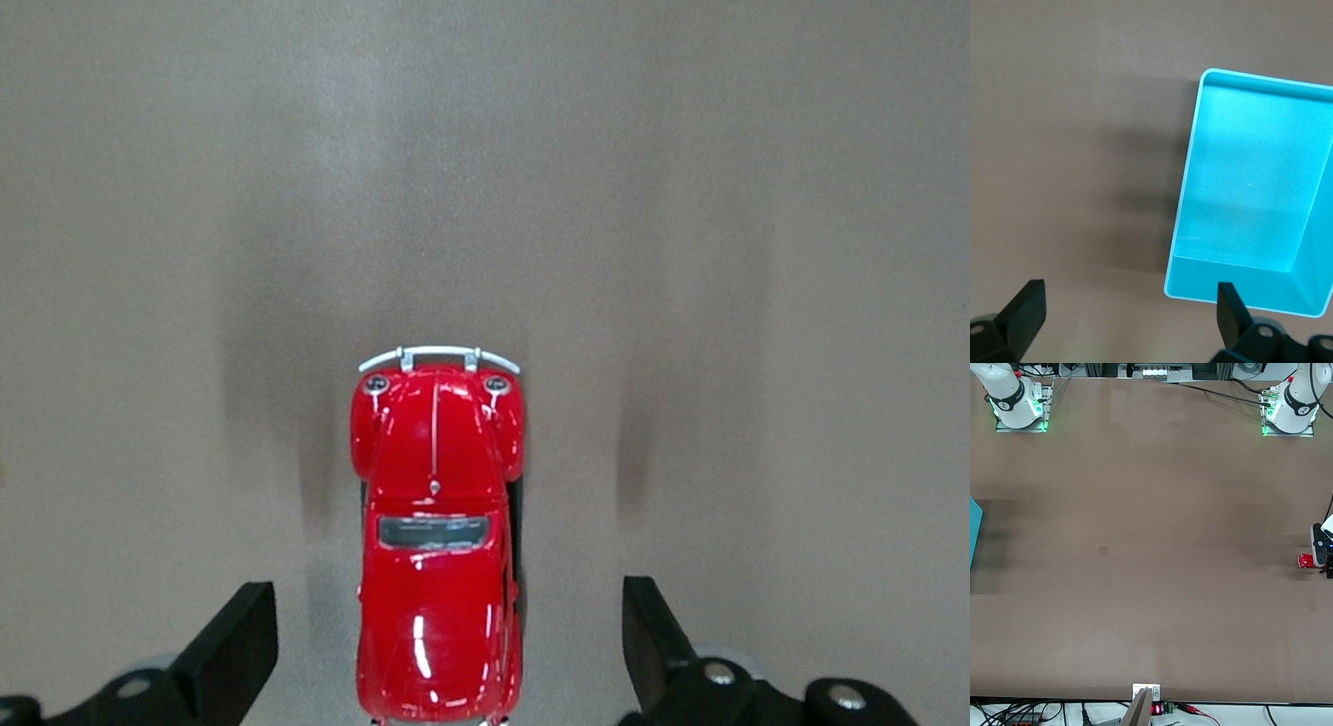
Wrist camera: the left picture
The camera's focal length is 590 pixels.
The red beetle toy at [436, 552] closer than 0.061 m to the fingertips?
Yep
